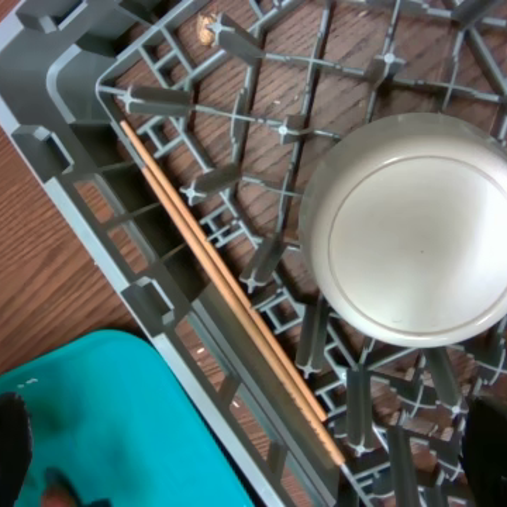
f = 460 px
**Which way to the chopstick at (x=188, y=226) from the tool tip, left or right?**
Left, as far as I can tell.

**Which way to the white bowl at (x=420, y=226) from the tool tip, left or right?**
Right, as far as I can tell.

**Give the along-axis distance from the fingertip plane to the chopstick at (x=188, y=226). I need it in millimetres.**
Looks like 209 mm.

**Project the fingertip-to-white bowl at (x=420, y=226) vector onto the approach axis: how long is it, in millimetres?**
113 mm from the fingertips.

